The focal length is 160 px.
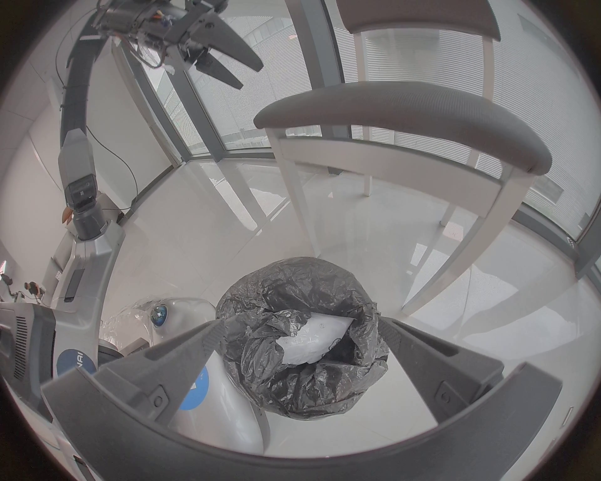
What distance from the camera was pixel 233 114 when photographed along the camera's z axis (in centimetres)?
106.0

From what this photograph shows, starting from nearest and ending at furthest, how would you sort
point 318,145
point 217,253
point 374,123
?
point 374,123
point 318,145
point 217,253

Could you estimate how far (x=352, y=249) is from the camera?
0.505m

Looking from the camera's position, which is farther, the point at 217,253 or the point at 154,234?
the point at 154,234

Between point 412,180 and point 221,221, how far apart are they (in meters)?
0.850

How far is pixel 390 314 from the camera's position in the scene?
356 millimetres

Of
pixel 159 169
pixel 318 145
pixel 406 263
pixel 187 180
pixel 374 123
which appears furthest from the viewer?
pixel 159 169

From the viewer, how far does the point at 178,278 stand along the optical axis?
0.647 metres

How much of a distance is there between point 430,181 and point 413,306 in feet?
0.998

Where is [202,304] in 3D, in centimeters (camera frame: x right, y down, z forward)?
(-19.6, 13.0, 28.7)

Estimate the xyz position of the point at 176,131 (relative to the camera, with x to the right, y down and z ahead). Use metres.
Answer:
(-1.938, -1.727, 1.874)

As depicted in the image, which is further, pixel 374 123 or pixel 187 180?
pixel 187 180

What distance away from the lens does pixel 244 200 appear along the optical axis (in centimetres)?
86.9

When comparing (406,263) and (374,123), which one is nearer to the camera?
(374,123)

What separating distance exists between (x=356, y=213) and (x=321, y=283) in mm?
461

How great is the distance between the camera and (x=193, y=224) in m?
0.880

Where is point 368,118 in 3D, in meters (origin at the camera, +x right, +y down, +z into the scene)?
(0.061, -0.107, 0.114)

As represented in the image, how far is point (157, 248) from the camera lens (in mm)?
867

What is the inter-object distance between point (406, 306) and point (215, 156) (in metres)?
1.999

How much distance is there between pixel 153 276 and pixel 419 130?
1.134 meters

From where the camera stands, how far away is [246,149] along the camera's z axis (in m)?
1.316

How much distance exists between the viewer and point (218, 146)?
1.497 meters

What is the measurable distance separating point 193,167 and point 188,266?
1.827 meters
